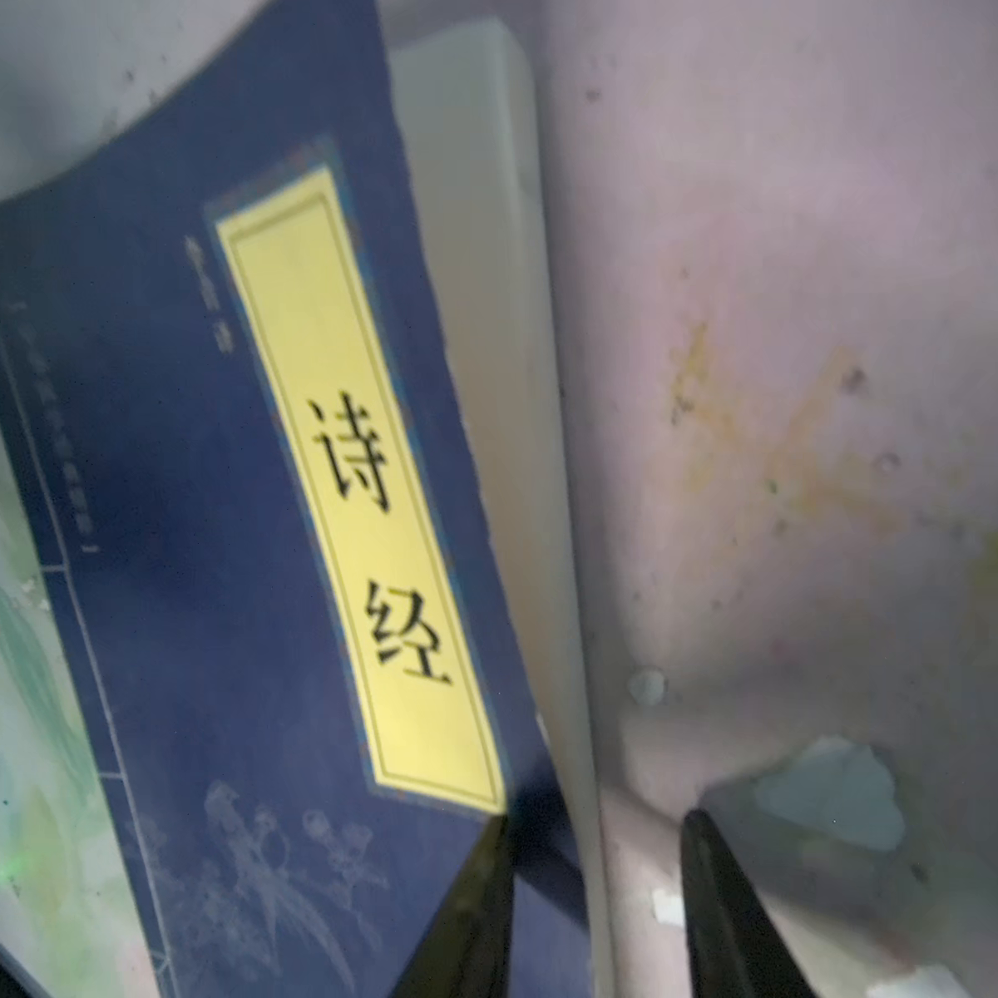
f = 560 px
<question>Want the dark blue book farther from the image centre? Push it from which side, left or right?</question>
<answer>Right.</answer>
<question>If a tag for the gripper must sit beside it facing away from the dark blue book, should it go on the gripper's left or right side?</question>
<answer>Right.</answer>
